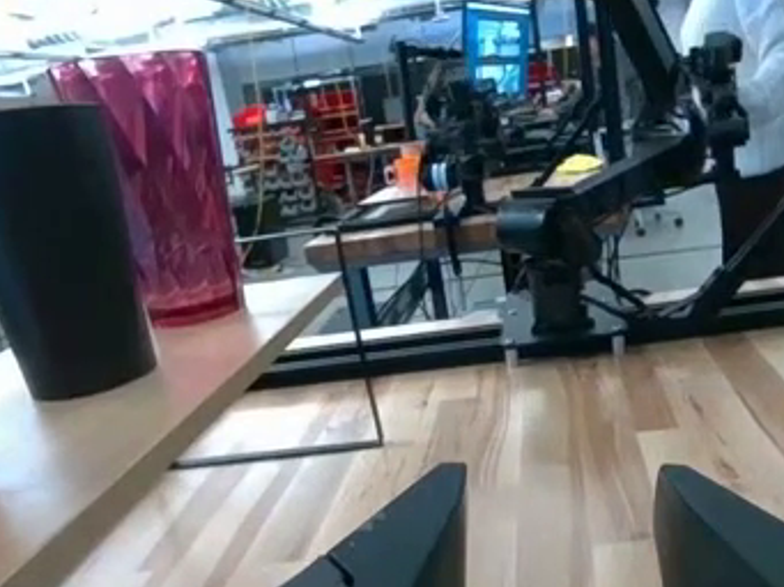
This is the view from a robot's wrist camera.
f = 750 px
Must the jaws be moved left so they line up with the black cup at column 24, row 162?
Yes
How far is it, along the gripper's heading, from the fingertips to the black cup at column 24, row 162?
22.2 centimetres
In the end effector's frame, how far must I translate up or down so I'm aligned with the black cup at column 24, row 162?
Up by 3.3 centimetres
